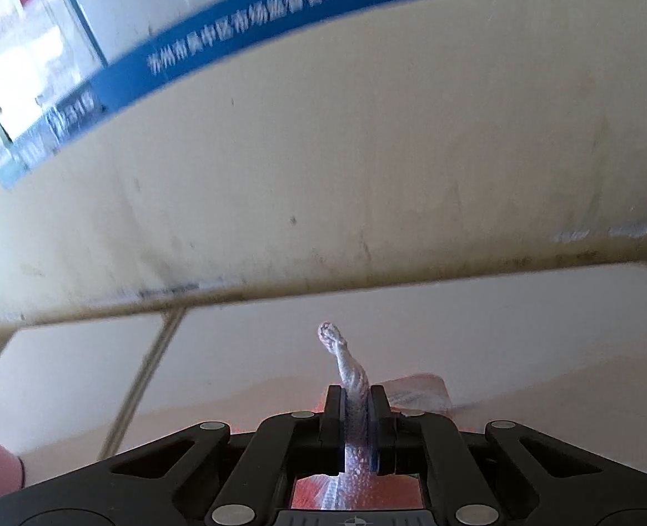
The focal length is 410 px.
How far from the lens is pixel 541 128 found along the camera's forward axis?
1.056 ft

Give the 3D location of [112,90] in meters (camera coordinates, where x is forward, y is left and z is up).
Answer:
(0.385, 0.233, 0.191)

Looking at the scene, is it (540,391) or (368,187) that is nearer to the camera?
(540,391)

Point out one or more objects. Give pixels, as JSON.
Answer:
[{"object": "towel", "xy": [341, 355]}]

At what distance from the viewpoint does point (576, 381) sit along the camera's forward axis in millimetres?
274

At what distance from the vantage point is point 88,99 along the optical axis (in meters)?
0.396

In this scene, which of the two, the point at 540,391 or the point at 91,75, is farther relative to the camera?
the point at 91,75

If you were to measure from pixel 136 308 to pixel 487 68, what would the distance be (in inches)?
23.32

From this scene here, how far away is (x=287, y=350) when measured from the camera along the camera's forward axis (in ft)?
1.379

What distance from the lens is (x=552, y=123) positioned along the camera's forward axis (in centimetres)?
31.5

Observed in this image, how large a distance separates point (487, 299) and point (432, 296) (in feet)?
0.184

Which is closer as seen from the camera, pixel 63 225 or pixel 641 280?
pixel 641 280

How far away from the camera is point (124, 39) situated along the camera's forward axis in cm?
34.2

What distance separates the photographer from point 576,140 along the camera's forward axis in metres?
0.317

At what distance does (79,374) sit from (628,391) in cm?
67.6

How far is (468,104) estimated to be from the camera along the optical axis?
0.327 meters

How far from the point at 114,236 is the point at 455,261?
1.510ft

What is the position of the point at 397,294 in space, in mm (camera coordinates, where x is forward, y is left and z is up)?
(426, -76, -32)
